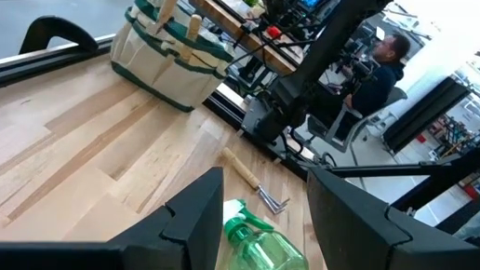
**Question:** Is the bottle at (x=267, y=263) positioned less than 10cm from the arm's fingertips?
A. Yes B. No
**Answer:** B.

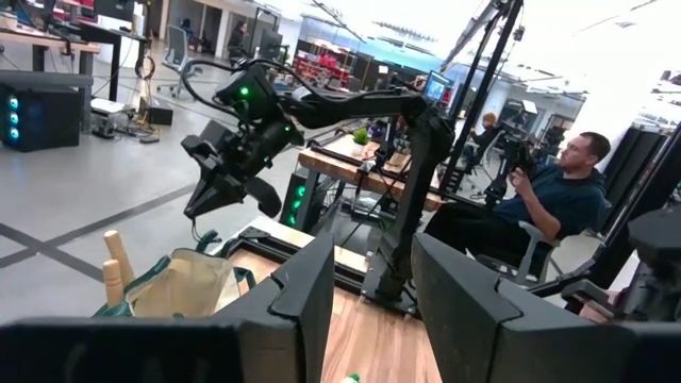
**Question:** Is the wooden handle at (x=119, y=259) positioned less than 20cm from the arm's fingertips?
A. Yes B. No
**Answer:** B.

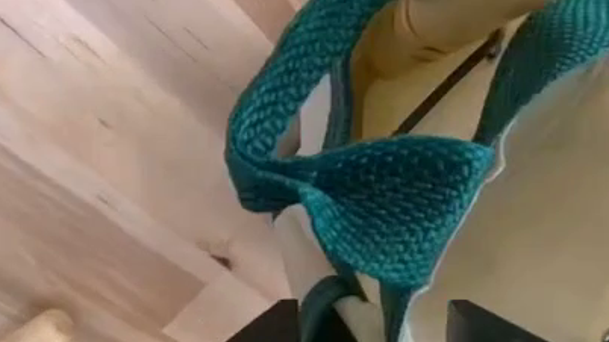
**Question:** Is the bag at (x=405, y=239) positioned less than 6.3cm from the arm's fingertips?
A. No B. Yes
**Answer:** B.

